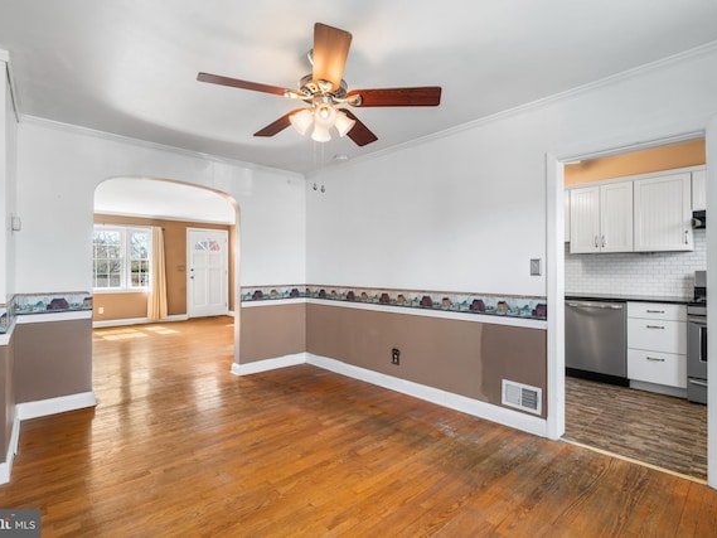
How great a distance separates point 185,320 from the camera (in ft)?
28.9

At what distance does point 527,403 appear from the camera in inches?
117

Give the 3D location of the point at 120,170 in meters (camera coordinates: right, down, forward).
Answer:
(-2.30, -0.95, 3.71)

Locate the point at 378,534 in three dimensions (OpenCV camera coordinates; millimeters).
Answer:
(96, 1273, 1844)

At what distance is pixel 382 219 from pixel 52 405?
3460 mm

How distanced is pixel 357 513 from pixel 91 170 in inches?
143

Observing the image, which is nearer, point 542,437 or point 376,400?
point 542,437

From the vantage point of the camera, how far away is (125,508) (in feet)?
6.63

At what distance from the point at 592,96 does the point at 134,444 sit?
403 cm

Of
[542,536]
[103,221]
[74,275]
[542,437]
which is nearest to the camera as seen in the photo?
[542,536]

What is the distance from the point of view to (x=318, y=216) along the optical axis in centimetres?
495

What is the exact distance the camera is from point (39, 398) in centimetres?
325

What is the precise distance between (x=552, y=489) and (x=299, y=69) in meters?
2.93

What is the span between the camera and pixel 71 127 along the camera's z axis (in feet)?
11.1

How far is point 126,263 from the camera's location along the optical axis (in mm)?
8326

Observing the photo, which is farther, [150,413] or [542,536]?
[150,413]

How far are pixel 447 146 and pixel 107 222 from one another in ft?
25.0

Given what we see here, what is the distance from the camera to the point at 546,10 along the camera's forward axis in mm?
1861

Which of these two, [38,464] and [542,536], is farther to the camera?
[38,464]

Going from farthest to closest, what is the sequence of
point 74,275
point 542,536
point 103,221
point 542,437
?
point 103,221, point 74,275, point 542,437, point 542,536

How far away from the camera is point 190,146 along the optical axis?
3.95m

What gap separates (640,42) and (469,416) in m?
2.82

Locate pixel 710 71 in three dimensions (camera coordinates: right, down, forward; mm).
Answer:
(2013, -1133, 2215)
